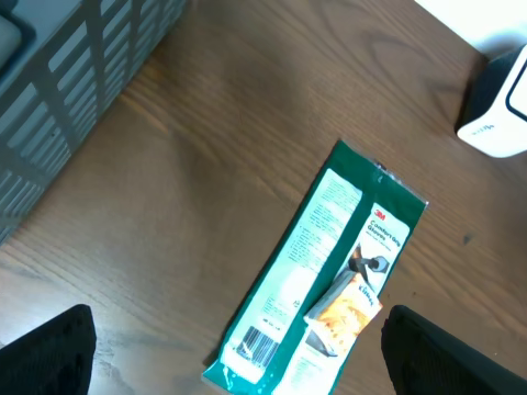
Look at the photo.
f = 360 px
Can the hand, opened 2.6 inches, get around the barcode at column 256, row 349? Answer yes or no.
yes
